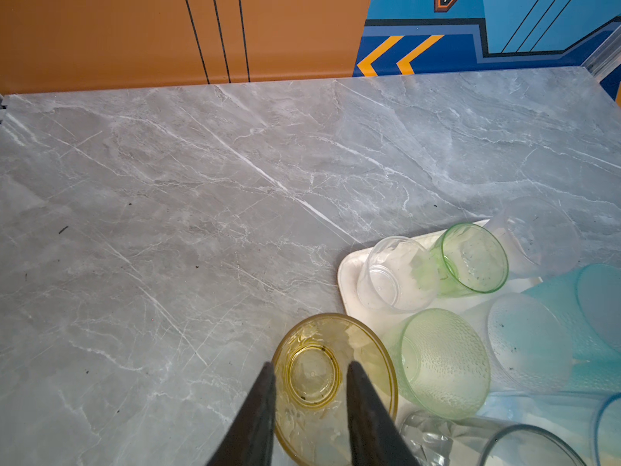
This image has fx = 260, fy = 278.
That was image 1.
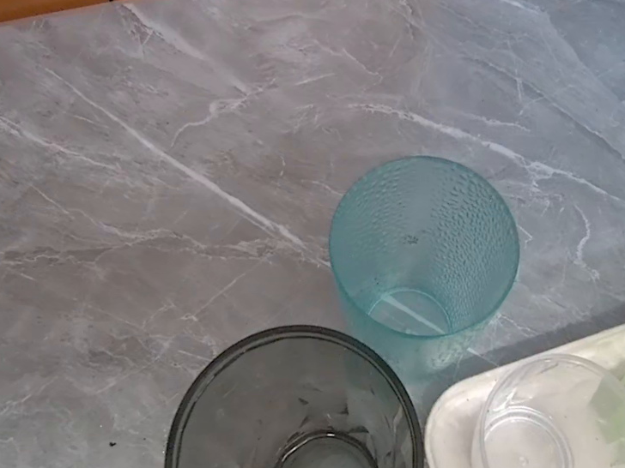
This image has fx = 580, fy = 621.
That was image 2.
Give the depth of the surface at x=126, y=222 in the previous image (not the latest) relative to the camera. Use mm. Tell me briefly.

Approximately 340 mm.

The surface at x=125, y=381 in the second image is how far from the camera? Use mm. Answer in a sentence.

The surface at x=125, y=381 in the second image sits about 345 mm away.

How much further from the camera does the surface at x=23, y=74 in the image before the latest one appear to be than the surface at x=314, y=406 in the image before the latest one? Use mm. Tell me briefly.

Around 235 mm, I think.

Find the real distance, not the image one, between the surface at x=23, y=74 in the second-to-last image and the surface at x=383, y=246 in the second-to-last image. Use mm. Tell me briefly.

The distance is about 589 mm.

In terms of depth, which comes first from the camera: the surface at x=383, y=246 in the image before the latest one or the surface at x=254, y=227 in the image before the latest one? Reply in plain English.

the surface at x=383, y=246 in the image before the latest one

